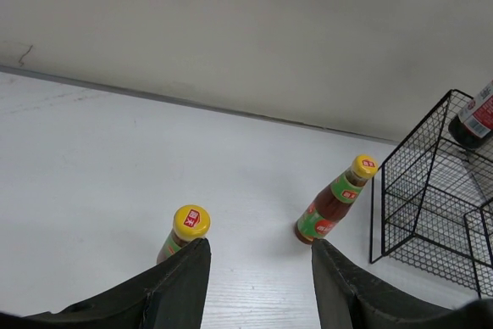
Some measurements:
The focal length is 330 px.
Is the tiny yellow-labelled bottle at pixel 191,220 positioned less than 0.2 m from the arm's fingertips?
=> yes
